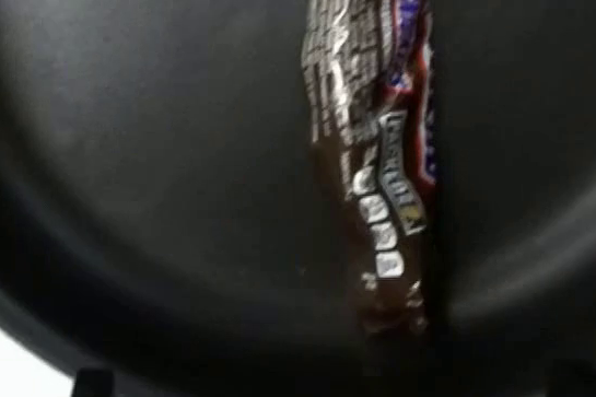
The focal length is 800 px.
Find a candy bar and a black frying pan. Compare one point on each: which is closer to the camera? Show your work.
Candy bar: pixel (373, 130), depth ~ 22.4 cm
Black frying pan: pixel (130, 76), depth ~ 25.2 cm
Comparison: 22.4 < 25.2
Closer to the camera: candy bar
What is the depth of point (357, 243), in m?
0.23
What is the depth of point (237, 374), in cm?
24.7
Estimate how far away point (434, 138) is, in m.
0.24
